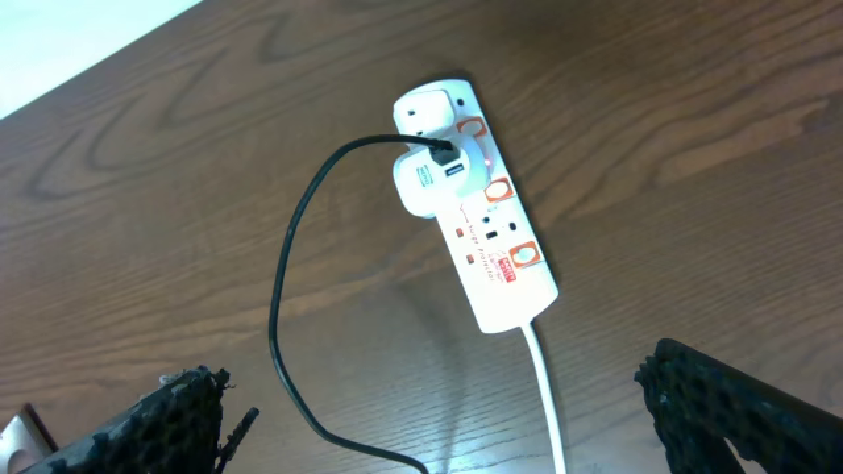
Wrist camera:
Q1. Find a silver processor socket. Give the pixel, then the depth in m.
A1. I can't find the silver processor socket in this picture.

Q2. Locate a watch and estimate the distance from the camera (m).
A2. There isn't a watch in this view.

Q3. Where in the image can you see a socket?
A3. [481, 231]

